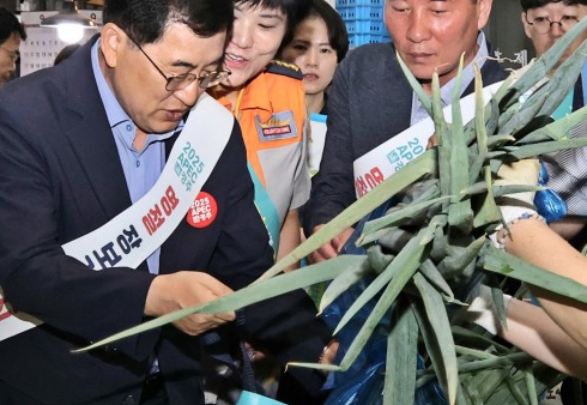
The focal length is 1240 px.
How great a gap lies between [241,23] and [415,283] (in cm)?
134

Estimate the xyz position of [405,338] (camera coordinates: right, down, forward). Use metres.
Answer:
(0.13, 0.16, 1.48)

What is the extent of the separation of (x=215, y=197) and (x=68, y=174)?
0.88 ft

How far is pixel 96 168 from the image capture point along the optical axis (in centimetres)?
204

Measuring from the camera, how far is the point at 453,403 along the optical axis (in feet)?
4.07

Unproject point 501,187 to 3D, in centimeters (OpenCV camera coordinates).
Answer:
(24, -2, 143)

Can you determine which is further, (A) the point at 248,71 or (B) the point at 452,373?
(A) the point at 248,71

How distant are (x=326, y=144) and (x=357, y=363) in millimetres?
710

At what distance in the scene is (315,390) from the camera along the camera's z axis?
7.45ft

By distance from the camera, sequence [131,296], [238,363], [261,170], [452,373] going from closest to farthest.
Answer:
[452,373] < [131,296] < [238,363] < [261,170]

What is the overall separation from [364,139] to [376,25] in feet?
14.9

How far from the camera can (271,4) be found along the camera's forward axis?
2.64 m

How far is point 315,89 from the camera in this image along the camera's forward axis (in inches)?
163

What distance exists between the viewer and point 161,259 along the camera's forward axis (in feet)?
6.96

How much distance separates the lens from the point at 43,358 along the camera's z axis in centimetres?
210

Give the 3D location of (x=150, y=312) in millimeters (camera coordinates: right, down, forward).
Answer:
(-222, 170, 1921)

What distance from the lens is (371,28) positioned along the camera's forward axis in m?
6.98

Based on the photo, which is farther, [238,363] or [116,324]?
[238,363]

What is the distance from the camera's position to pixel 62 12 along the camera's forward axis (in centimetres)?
920

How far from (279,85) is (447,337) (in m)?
1.53

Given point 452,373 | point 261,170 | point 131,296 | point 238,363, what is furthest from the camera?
point 261,170

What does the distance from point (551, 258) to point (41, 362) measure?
1002 mm

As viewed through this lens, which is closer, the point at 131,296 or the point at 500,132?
the point at 500,132
